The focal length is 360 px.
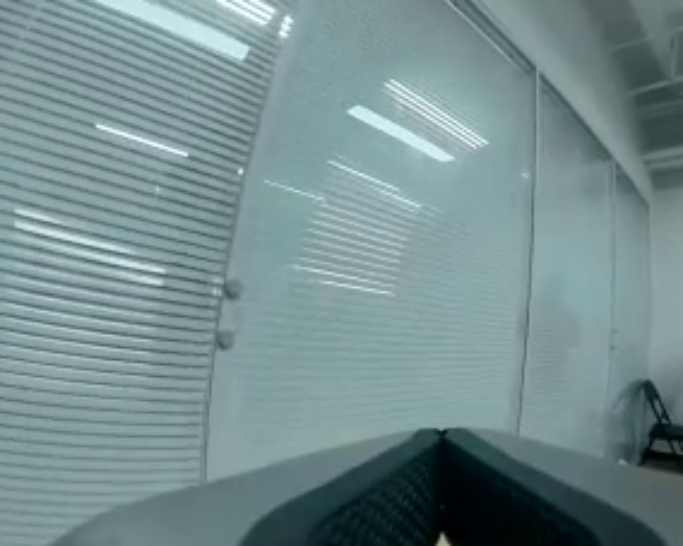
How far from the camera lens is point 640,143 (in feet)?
7.976

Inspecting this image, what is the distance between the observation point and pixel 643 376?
2.407m

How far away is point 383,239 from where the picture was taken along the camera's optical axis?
99.0cm

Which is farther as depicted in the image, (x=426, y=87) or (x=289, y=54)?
(x=426, y=87)

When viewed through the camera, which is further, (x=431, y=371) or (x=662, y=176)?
(x=662, y=176)

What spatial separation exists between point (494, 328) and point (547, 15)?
174.2cm

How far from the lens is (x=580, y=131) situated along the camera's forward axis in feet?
5.592

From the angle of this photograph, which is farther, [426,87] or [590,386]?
[590,386]

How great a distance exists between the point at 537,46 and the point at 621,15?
1358mm

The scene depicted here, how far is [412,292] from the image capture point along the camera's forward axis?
3.412ft

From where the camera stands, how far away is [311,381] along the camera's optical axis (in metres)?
0.876

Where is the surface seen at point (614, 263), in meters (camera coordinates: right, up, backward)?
(1.767, 0.037, -1.951)

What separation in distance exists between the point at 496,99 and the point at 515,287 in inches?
30.42

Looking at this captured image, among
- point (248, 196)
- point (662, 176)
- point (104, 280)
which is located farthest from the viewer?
point (662, 176)

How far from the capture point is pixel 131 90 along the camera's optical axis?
0.660 metres

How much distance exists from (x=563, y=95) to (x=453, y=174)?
1.088m

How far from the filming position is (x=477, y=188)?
1.198m

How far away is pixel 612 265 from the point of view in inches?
75.68

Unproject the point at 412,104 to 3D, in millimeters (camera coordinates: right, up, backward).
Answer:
(205, 523, -1040)

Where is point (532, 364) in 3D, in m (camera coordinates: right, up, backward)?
(0.787, -0.403, -1.375)

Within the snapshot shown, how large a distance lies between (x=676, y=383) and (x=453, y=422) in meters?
2.834

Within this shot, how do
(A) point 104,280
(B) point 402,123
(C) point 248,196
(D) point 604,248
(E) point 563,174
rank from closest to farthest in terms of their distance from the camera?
(A) point 104,280
(C) point 248,196
(B) point 402,123
(E) point 563,174
(D) point 604,248

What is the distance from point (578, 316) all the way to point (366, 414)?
1345mm
